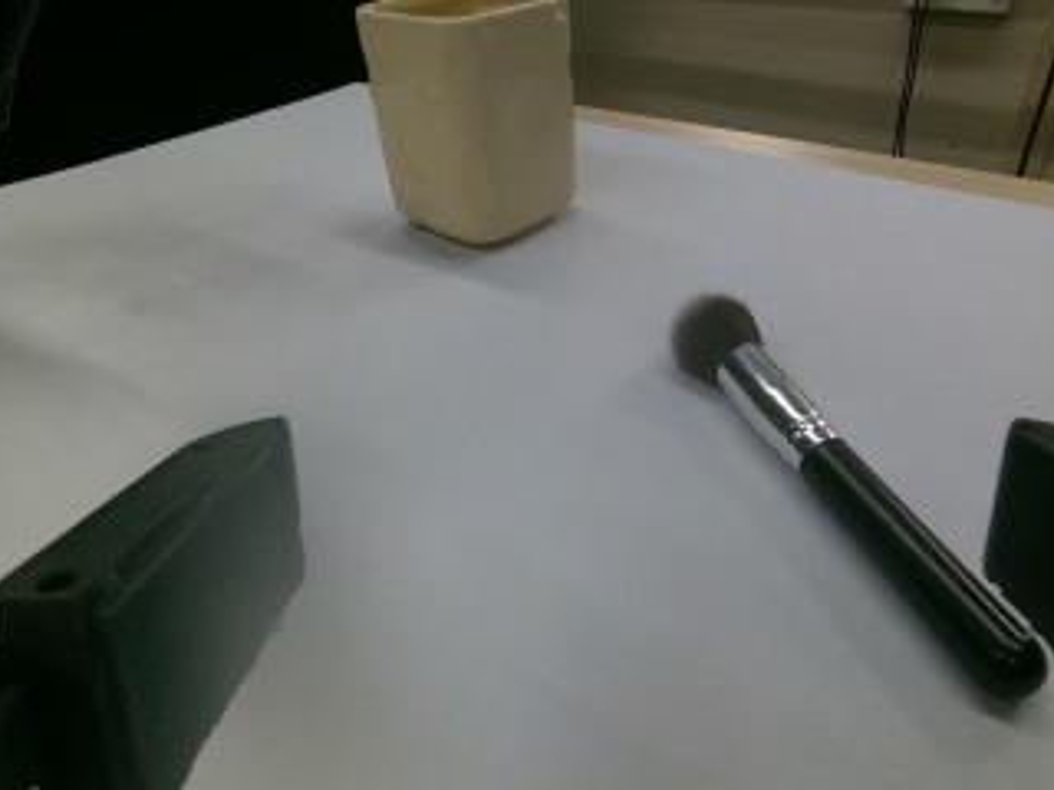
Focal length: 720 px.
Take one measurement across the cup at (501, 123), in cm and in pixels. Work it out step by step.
True size ≈ 9.9 cm
Endpoints: (377, 123), (574, 123)
Apparent size = 574 - 377 = 197 px
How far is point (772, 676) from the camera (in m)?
0.17
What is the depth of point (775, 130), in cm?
151.3
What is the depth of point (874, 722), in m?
0.16
